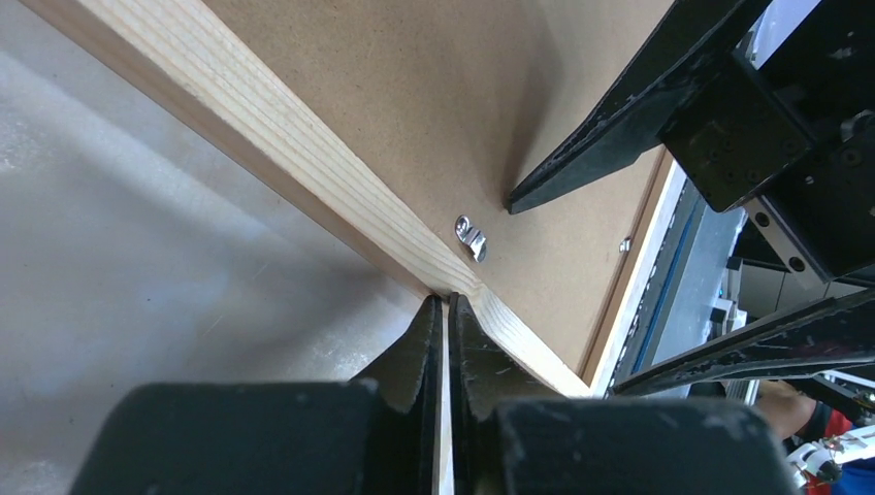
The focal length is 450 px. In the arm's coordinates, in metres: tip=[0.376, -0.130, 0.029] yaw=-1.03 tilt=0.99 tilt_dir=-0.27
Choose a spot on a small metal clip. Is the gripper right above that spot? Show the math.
Small metal clip: pixel (468, 234)
Spot straight below the gripper: (415, 295)
Error right in the picture ~ 0.025 m
Error up in the picture ~ 0.018 m
Picture right, in the arm's axes = (cos(yaw), sin(yaw)) = (cos(-1.03), sin(-1.03)) = (0.515, -0.857)
Picture up, in the arm's axes = (-sin(yaw), cos(yaw)) = (0.857, 0.515)
Move = error right * picture right + error up * picture up = 0.025 * (0.515, -0.857) + 0.018 * (0.857, 0.515) = (0.028, -0.012) m
Goal = tip + move = (0.376, -0.130) + (0.028, -0.012) = (0.404, -0.142) m
Distance to move = sqrt(0.028**2 + (-0.012)**2) = 0.030 m
Lined up (within 0.02 m)? 0.030 >= 0.02, so no
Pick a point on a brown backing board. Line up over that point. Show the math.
Brown backing board: pixel (451, 85)
Spot straight below the gripper: (415, 295)
Error right in the picture ~ 0.012 m
Error up in the picture ~ 0.071 m
Picture right, in the arm's axes = (cos(yaw), sin(yaw)) = (cos(-1.03), sin(-1.03)) = (0.515, -0.857)
Picture up, in the arm's axes = (-sin(yaw), cos(yaw)) = (0.857, 0.515)
Move = error right * picture right + error up * picture up = 0.012 * (0.515, -0.857) + 0.071 * (0.857, 0.515) = (0.067, 0.026) m
Goal = tip + move = (0.376, -0.130) + (0.067, 0.026) = (0.443, -0.104) m
Distance to move = sqrt(0.067**2 + 0.026**2) = 0.072 m
Lined up to begin with (within 0.02 m)? 0.072 >= 0.02, so no
